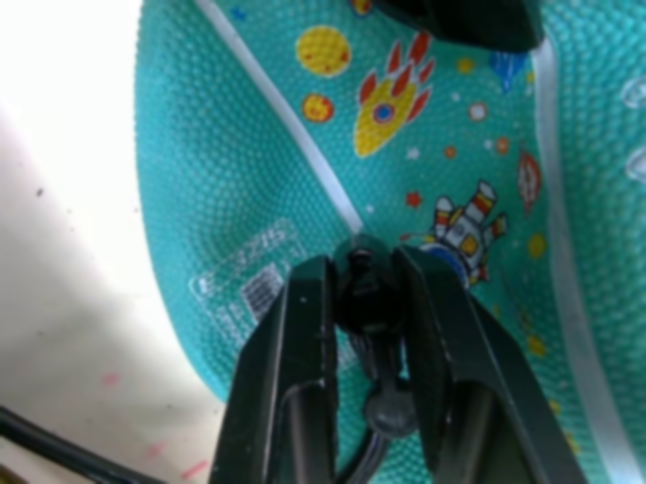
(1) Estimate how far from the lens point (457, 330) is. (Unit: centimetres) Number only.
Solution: 6.8
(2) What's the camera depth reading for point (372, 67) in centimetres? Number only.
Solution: 9.3
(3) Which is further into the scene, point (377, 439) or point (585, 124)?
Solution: point (377, 439)
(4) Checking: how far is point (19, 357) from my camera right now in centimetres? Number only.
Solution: 16.0
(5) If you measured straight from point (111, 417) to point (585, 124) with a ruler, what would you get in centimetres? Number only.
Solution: 19.7
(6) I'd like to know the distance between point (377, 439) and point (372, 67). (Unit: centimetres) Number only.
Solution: 9.0
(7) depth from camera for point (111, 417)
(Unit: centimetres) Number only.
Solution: 16.9
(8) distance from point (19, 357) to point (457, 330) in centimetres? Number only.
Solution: 17.7
